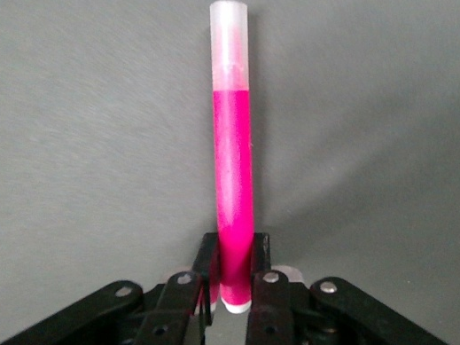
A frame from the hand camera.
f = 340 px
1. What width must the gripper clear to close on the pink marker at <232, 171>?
About 15 mm across.
